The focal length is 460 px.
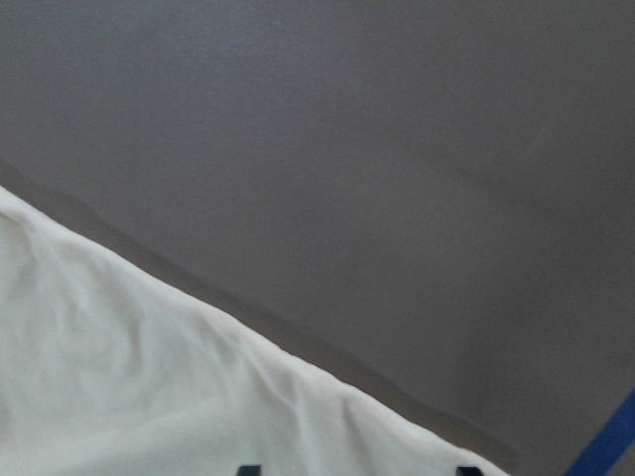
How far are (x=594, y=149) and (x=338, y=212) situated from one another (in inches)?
3.66

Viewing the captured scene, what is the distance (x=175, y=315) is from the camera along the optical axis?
18.6 centimetres

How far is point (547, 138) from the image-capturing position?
16.3 centimetres

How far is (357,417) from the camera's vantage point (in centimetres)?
17.0

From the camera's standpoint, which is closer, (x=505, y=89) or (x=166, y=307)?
(x=505, y=89)

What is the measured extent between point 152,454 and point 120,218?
98 millimetres

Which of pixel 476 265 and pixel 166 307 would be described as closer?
pixel 476 265

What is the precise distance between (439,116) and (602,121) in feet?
0.183

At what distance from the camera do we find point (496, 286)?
16.5 centimetres

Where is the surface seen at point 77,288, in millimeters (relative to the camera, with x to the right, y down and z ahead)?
(-101, 22, 192)

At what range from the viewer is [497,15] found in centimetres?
16.8

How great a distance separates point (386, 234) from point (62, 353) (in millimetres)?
146

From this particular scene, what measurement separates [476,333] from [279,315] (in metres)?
0.074

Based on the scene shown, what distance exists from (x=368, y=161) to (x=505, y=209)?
53 mm

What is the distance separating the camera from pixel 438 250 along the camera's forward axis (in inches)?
6.68

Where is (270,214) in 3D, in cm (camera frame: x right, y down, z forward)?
(-1.9, -0.9, 18.3)

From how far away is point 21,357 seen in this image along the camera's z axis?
0.198 meters

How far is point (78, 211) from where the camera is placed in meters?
0.200

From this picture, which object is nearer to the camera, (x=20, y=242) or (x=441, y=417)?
(x=441, y=417)

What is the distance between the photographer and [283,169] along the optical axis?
0.600ft

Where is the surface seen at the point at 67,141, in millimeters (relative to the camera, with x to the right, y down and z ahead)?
(-111, -42, 202)
